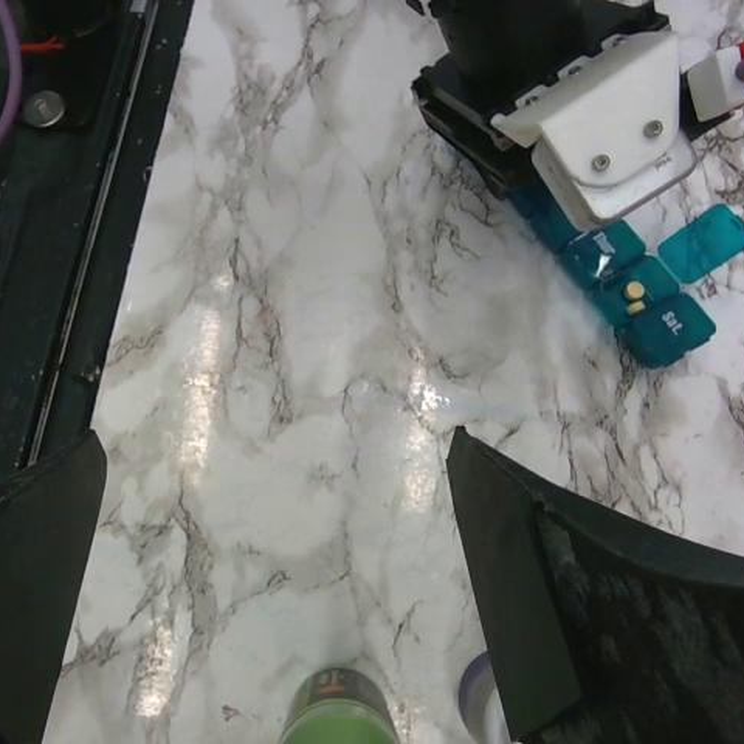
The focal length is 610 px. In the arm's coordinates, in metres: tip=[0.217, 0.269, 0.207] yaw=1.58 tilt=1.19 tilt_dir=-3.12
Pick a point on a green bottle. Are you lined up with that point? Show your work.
Green bottle: pixel (337, 709)
Where the gripper would land if lowered vertically: (301, 522)
Error right in the picture ≈ 0.015 m
Error up in the picture ≈ -0.075 m
Picture right, in the arm's axes = (cos(yaw), sin(yaw)) = (cos(1.58), sin(1.58)) = (-0.009, 1.000)
Picture up, in the arm's axes = (-sin(yaw), cos(yaw)) = (-1.000, -0.009)
Move = error right · picture right + error up · picture up = 0.015 · (-0.009, 1.000) + (-0.075) · (-1.000, -0.009) = (0.075, 0.016) m
Target = tip + move = (0.217, 0.269) + (0.075, 0.016) = (0.292, 0.285) m
Length of the move = √(0.075² + 0.016²) = 0.077 m
Lined up (within 0.02 m)? 0.077 ≥ 0.02, so no
